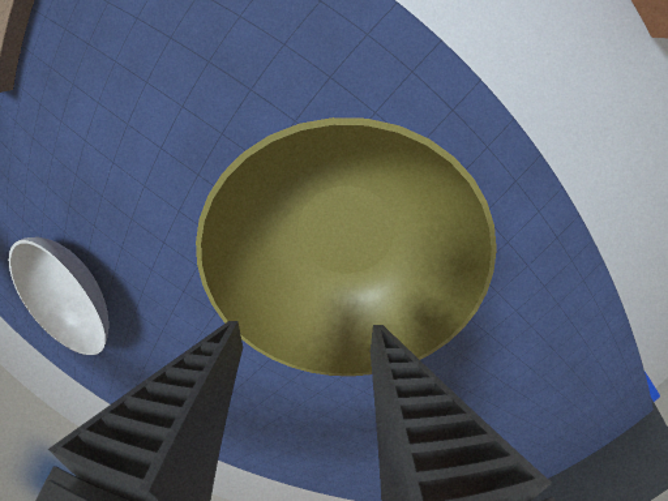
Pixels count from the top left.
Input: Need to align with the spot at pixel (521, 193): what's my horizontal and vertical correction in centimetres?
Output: right 13.9 cm, up 3.2 cm
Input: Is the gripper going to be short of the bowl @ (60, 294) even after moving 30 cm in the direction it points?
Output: no
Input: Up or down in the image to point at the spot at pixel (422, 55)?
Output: up
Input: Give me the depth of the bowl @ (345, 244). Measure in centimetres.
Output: 21.0 cm
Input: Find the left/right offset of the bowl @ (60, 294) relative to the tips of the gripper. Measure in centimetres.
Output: left 29.0 cm
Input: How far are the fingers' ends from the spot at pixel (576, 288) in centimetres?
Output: 25.9 cm
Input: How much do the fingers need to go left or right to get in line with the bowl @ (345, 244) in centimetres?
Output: right 1.8 cm
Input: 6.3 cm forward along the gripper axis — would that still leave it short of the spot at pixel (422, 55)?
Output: yes
